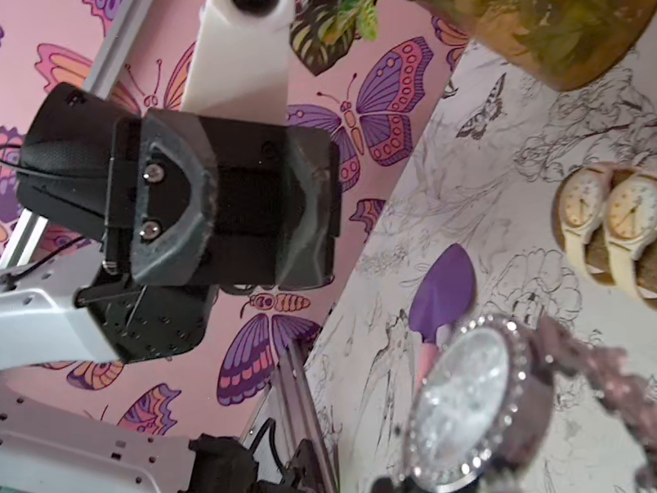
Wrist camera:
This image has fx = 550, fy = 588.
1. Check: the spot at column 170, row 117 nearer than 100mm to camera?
no
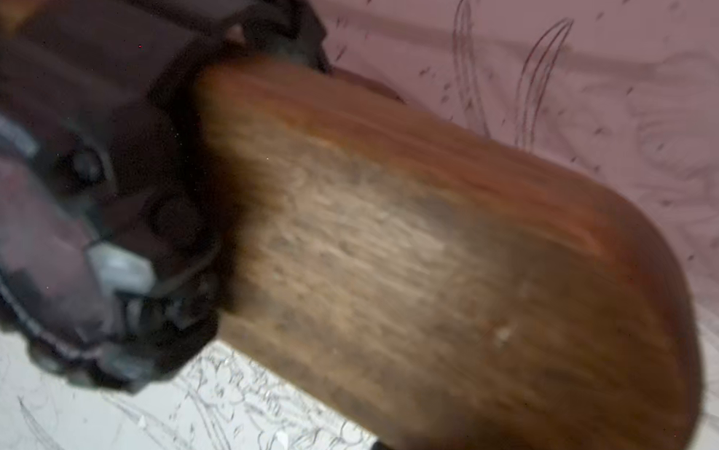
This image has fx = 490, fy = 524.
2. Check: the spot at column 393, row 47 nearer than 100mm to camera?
no
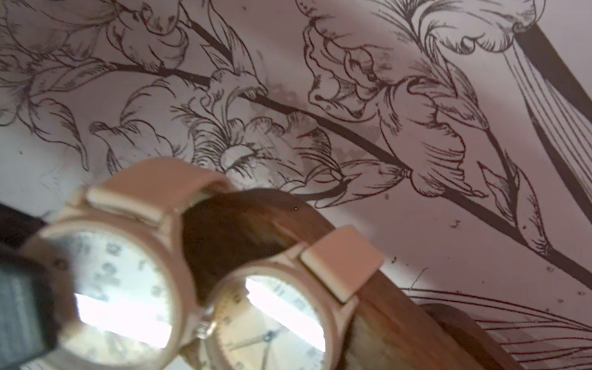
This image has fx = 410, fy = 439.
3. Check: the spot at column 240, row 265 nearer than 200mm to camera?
yes
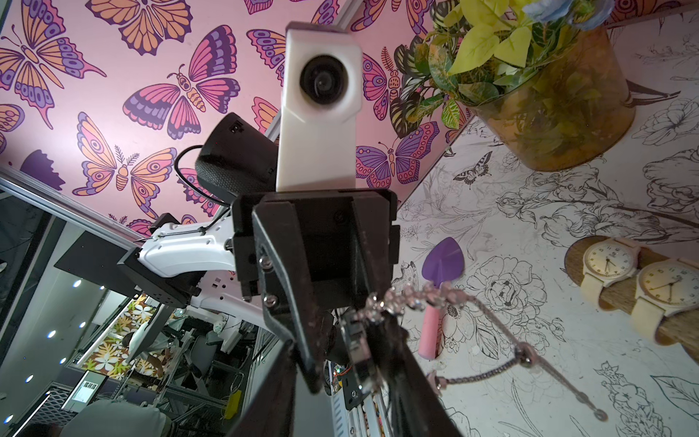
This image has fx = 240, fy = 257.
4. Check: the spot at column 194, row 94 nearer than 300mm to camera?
no
